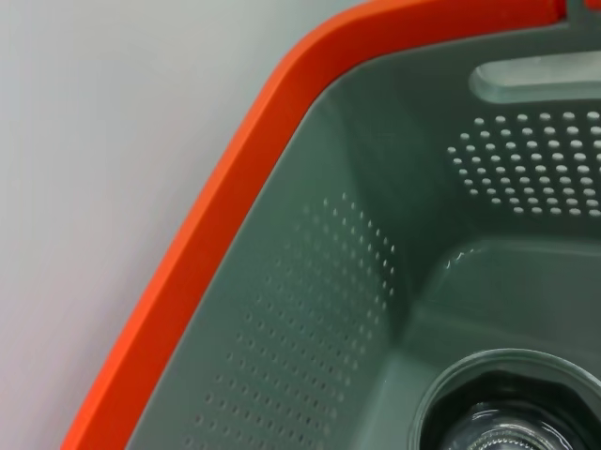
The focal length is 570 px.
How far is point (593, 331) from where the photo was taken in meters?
0.318

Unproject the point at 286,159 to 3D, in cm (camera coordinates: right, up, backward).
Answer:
(-0.4, 3.3, -27.1)

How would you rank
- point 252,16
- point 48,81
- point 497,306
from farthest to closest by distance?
1. point 497,306
2. point 252,16
3. point 48,81

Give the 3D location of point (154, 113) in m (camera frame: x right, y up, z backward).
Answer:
(-0.063, 0.052, -0.256)

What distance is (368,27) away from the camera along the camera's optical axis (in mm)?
251

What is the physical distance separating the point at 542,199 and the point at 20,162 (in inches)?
10.20

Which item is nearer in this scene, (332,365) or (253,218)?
(253,218)

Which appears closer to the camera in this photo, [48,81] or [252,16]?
[48,81]

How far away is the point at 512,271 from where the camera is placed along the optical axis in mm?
359

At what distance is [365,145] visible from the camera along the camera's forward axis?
0.976ft

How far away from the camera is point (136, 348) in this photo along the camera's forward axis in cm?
23.1

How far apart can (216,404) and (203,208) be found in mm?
89

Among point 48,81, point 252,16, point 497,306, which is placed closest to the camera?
point 48,81

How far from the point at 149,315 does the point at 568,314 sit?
0.236 m

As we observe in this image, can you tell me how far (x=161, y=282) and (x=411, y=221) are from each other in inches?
6.54

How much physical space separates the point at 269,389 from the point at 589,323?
0.181m

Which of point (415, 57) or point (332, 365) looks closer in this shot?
point (415, 57)

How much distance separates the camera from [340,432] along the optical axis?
34.5 cm

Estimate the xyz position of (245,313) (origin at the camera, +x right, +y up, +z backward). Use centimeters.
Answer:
(-2.3, -4.0, -26.7)

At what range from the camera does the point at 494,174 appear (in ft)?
1.012

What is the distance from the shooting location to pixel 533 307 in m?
0.342

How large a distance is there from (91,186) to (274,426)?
15.3 centimetres

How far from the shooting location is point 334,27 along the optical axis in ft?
0.841
